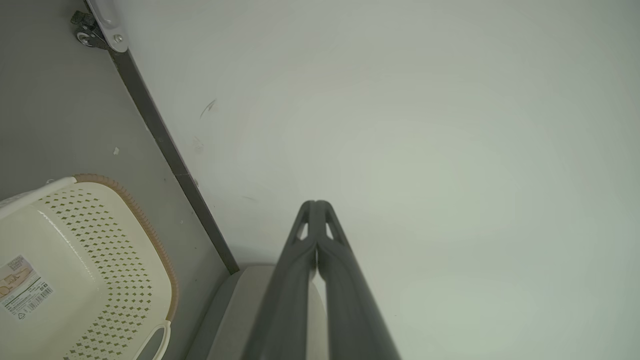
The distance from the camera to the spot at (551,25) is 14.6 inches.
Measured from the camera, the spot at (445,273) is 30.0 inches away.
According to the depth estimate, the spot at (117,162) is 18.7 inches from the camera.
